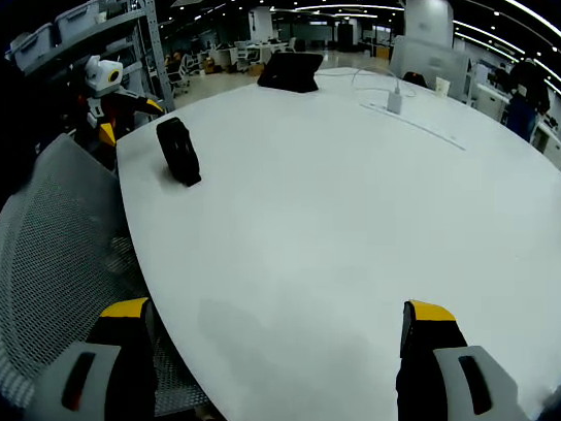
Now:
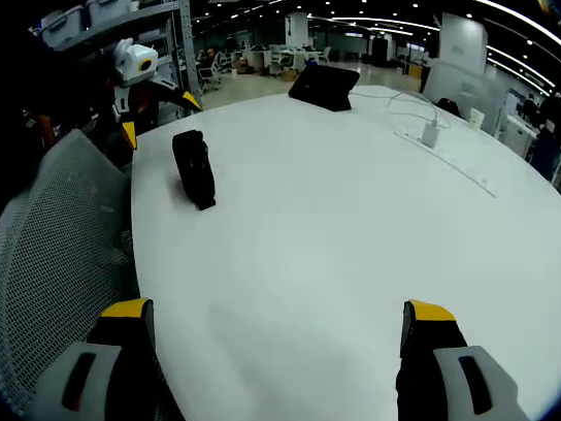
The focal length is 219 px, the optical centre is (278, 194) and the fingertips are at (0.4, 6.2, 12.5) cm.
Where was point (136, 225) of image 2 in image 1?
[129, 211]
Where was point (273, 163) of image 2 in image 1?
[249, 141]
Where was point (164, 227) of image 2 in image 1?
[156, 207]
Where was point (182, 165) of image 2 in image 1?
[167, 148]
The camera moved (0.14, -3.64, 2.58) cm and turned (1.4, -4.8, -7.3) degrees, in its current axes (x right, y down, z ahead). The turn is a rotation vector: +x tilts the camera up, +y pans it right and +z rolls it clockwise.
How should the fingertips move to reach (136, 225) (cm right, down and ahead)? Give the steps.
In image 1: (129, 211)
Lens distortion: too large to triangulate
Depth by eye ≈ 25.7 cm
Right of the camera ≈ -19.7 cm
Down from the camera ≈ 4.3 cm
Offset = (right, down, depth) - fingertips = (-19.7, 4.3, 25.7) - (0.4, 6.2, 12.5) = (-20.1, -1.9, 13.2) cm
Between the fingers? no
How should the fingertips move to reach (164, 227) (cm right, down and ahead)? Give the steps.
In image 1: (156, 207)
Lens distortion: too large to triangulate
Depth by eye ≈ 25.2 cm
Right of the camera ≈ -14.6 cm
Down from the camera ≈ 4.2 cm
Offset = (right, down, depth) - fingertips = (-14.6, 4.2, 25.2) - (0.4, 6.2, 12.5) = (-15.0, -2.0, 12.7) cm
Between the fingers? no
